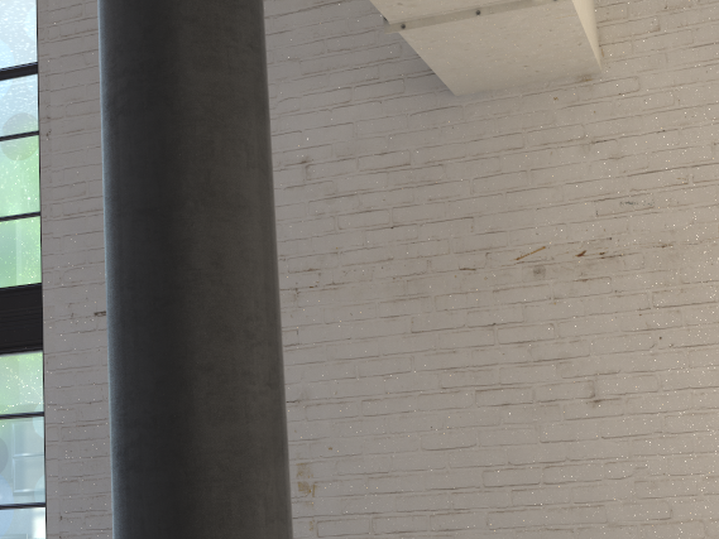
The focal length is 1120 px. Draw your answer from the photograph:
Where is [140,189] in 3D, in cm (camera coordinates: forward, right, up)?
(330, -64, 23)

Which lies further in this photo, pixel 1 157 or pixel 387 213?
pixel 1 157

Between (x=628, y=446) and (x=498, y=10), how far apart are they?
66.1 inches

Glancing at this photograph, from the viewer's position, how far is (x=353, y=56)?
4.69 metres

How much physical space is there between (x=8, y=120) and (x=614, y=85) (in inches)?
119

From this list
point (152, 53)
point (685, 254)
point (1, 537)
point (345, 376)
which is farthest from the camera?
point (1, 537)

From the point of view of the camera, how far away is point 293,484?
4.54 m

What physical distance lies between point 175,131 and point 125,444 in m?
0.92

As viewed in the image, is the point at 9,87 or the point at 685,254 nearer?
the point at 685,254

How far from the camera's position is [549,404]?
4.25m

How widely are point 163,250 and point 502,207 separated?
1624mm

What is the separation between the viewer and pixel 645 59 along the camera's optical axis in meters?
4.29

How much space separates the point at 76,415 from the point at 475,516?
1.81 meters

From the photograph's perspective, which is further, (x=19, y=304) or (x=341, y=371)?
(x=19, y=304)

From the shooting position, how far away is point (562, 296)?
4.28 metres

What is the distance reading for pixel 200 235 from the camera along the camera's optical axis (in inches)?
128

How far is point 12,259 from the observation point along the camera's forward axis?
550 centimetres

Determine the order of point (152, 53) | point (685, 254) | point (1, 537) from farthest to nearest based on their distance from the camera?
1. point (1, 537)
2. point (685, 254)
3. point (152, 53)

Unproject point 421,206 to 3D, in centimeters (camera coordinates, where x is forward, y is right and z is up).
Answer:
(451, 25, 26)

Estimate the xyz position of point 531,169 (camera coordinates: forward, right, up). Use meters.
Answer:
(4.38, 0.68, 0.39)

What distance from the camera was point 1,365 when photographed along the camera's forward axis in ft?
17.8

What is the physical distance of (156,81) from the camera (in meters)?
3.33

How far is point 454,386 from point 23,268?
2.32m
